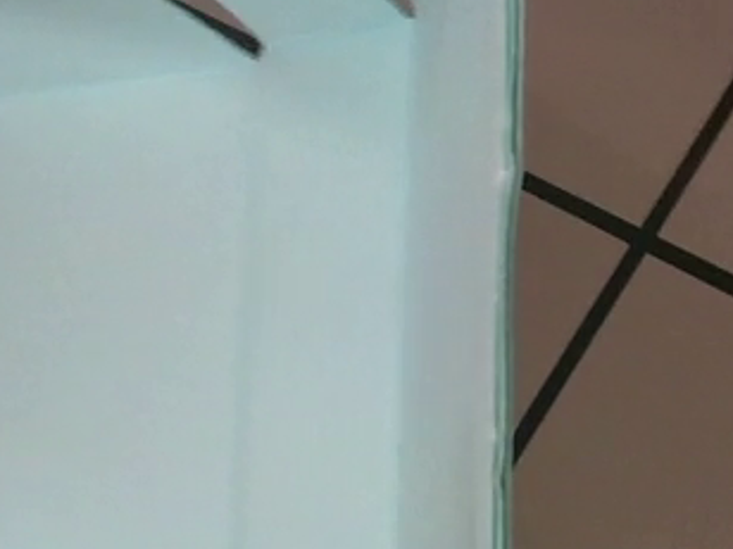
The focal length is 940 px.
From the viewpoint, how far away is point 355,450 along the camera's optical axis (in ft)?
0.655

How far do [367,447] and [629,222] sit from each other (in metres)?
0.072

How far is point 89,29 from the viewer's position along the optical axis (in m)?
0.232

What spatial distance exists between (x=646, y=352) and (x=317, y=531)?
0.078 m

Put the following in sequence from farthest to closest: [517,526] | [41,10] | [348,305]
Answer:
[41,10], [348,305], [517,526]

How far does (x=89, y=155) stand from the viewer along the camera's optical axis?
241mm

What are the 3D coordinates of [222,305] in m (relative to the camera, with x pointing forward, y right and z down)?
(0.221, -0.033, 0.007)

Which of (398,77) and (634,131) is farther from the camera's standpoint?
(398,77)

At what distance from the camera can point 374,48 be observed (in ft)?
0.724

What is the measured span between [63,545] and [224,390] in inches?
2.08

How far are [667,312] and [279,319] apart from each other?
86 mm

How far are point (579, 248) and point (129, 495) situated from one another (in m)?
0.115

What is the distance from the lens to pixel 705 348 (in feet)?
0.574

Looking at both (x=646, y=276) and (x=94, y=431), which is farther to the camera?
(x=94, y=431)

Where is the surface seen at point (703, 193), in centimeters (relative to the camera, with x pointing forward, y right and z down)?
(18.4, 6.8, -1.6)

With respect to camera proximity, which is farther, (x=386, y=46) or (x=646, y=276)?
(x=386, y=46)

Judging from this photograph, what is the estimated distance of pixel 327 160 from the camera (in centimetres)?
22.0

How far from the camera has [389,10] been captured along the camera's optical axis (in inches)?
8.55

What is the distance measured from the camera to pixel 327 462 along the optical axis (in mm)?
202

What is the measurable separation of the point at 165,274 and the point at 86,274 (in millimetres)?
21

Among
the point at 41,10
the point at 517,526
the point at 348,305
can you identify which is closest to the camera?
the point at 517,526

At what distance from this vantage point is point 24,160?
0.247 metres

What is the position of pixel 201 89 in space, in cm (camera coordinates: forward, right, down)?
(23.5, -4.0, -4.5)
